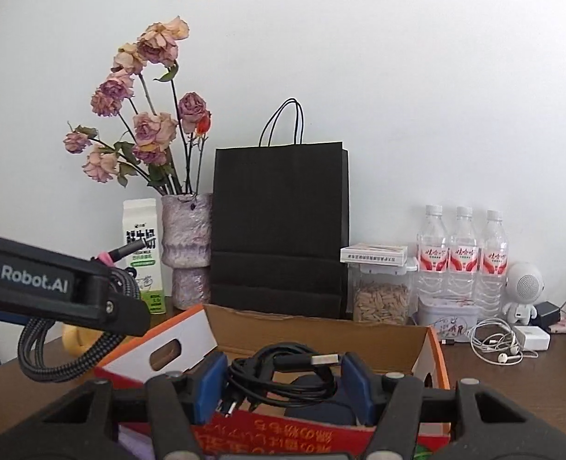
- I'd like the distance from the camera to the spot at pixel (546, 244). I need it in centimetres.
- Estimated at 56.0 centimetres.
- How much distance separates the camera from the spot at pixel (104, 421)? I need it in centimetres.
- Somewhere near 6.1 centimetres.
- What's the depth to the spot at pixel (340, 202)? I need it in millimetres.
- That's 569 millimetres.
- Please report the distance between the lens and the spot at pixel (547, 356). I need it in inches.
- It's 16.3 inches away.
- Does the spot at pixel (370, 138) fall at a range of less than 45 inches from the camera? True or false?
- true
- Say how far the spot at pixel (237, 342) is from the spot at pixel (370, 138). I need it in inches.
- Just about 18.1 inches.
